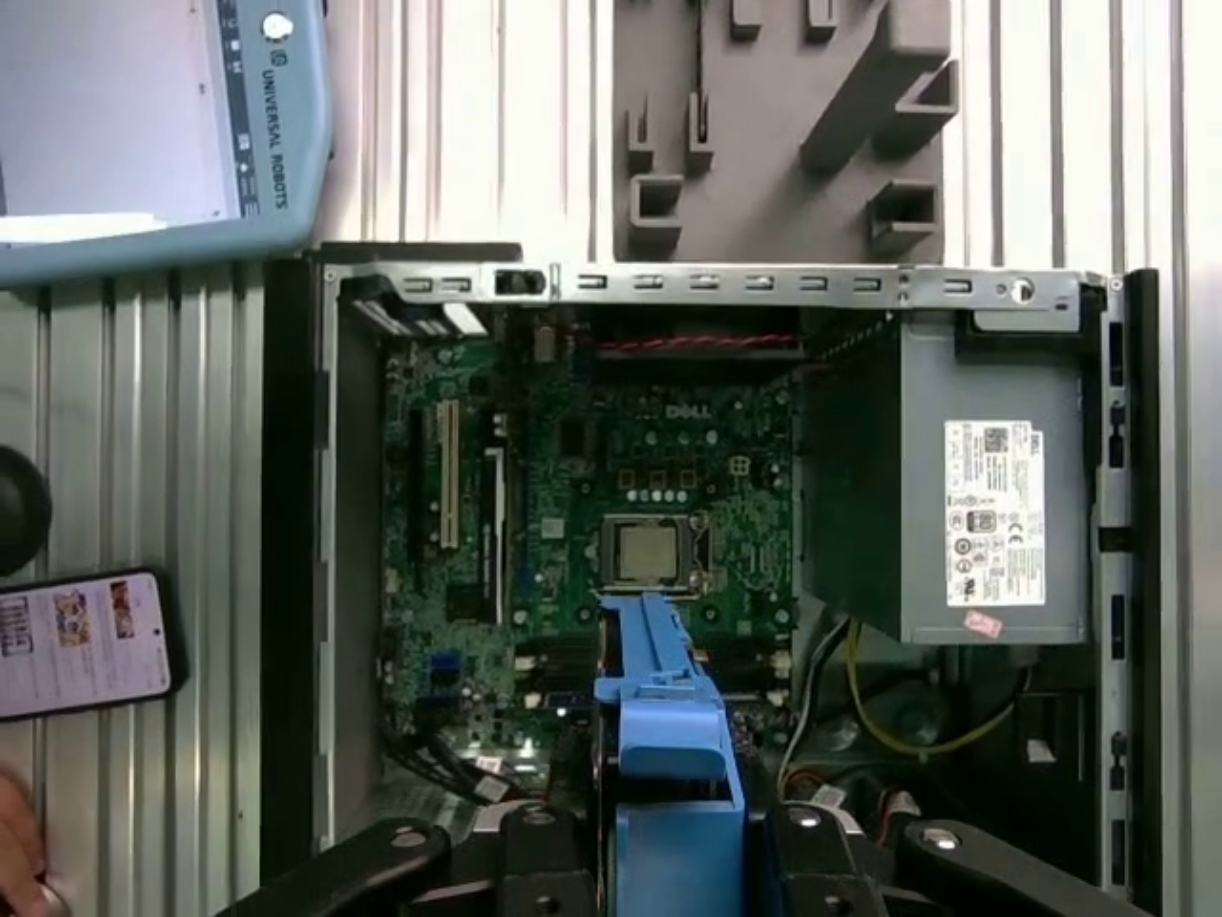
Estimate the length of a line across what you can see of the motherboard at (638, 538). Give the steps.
Actual size ~ 24.4 cm
Opposite edges: (385, 536), (794, 540)
Size in the image = sqrt((794 - 385)**2 + (540 - 536)**2) = 409 px
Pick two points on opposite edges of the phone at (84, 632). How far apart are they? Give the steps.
Actual size ~ 7.8 cm
Opposite edges: (77, 578), (95, 707)
Size in the image = sqrt((95 - 77)**2 + (707 - 578)**2) = 130 px
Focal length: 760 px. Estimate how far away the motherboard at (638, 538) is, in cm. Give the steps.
Depth = focal length * actual size / size in the image = 760 * 24.4 / 409 = 45.3 cm
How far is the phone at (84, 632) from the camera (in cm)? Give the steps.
Depth = focal length * actual size / size in the image = 760 * 7.8 / 130 = 45.6 cm
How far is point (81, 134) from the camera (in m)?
0.43
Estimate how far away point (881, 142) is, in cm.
46.4
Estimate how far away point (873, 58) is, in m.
0.34
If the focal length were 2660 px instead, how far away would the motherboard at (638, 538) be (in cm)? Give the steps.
Depth = focal length * actual size / size in the image = 2660 * 24.4 / 409 = 158.7 cm
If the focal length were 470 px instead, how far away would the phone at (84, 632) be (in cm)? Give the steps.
Depth = focal length * actual size / size in the image = 470 * 7.8 / 130 = 28.2 cm
